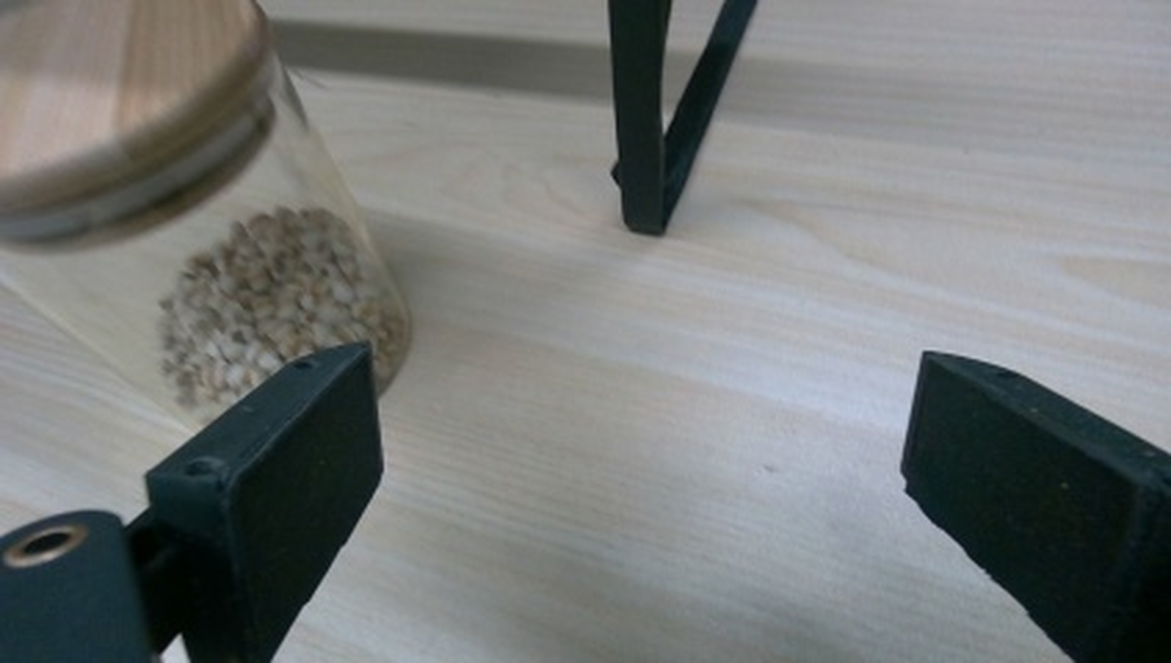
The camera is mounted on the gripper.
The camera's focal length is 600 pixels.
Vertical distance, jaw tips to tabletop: 36 mm
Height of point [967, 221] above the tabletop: 0 mm
